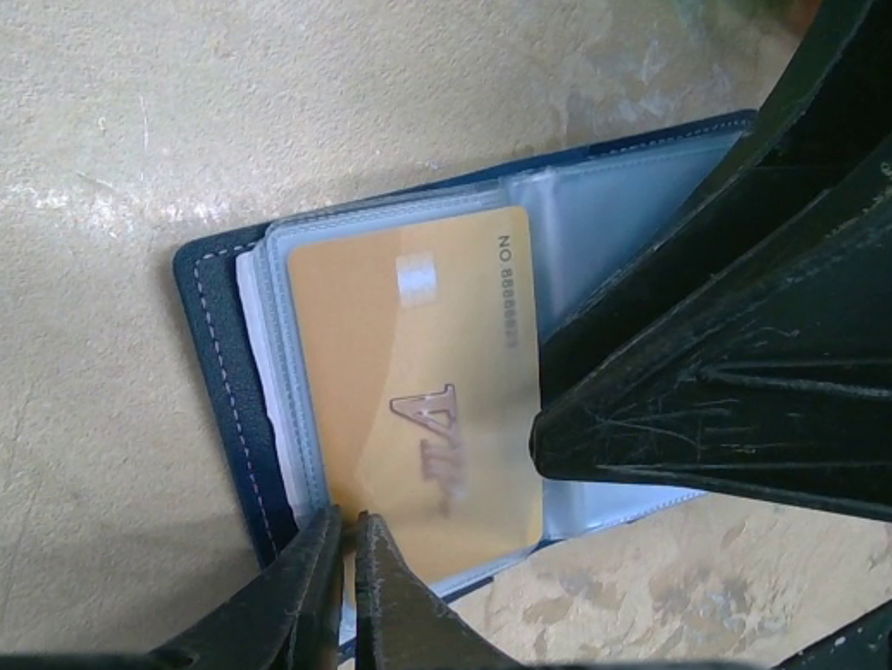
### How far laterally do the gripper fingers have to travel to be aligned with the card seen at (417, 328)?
Just about 15 millimetres to the right.

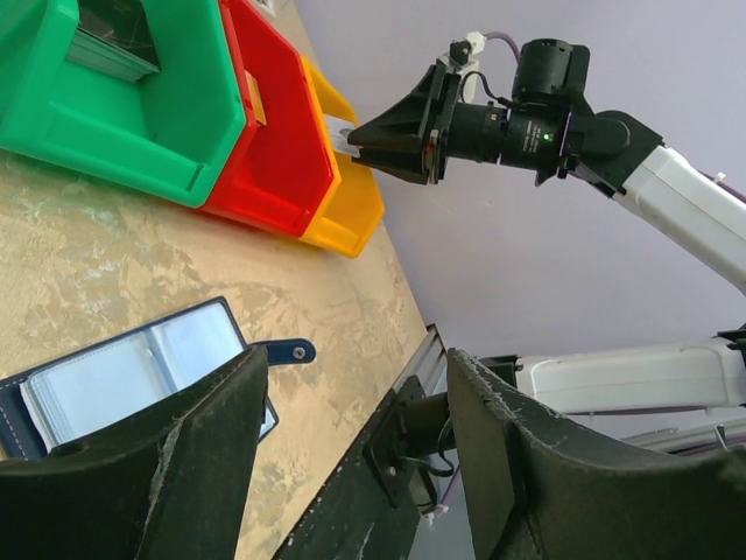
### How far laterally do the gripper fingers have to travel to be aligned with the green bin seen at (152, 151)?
Just about 122 millimetres to the left.

